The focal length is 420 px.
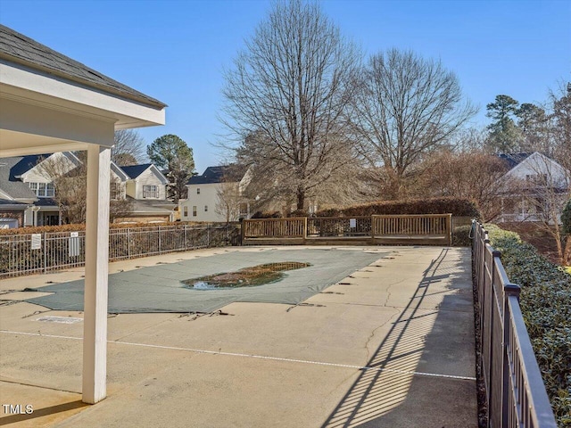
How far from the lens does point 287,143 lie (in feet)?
75.6

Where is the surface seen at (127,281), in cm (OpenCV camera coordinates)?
(-389, 165, 1027)

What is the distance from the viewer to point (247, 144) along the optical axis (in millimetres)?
23172

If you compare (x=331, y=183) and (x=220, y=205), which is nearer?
(x=331, y=183)

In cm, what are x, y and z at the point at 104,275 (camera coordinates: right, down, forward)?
(-160, 54, 370)

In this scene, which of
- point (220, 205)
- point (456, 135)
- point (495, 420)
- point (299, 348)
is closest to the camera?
point (495, 420)

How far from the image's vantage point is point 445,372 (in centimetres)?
409

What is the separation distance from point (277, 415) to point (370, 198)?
2424cm

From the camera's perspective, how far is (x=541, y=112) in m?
19.7

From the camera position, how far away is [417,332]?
5.48 metres

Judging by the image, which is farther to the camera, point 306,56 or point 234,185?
point 234,185

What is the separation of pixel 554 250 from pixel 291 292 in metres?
16.9

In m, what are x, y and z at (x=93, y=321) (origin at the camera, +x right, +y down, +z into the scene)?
(-1.68, 0.94, 3.66)

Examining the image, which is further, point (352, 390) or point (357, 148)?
point (357, 148)

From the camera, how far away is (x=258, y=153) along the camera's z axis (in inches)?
905

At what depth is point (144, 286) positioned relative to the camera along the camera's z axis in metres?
9.56

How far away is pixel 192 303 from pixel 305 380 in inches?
154

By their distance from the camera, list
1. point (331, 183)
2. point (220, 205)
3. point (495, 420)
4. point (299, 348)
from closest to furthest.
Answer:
point (495, 420), point (299, 348), point (331, 183), point (220, 205)

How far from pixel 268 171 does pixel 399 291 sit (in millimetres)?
15597

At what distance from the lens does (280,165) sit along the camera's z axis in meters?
23.0

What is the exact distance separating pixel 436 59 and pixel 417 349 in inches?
1111

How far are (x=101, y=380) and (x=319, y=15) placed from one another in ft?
78.3

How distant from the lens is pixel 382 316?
6336 millimetres
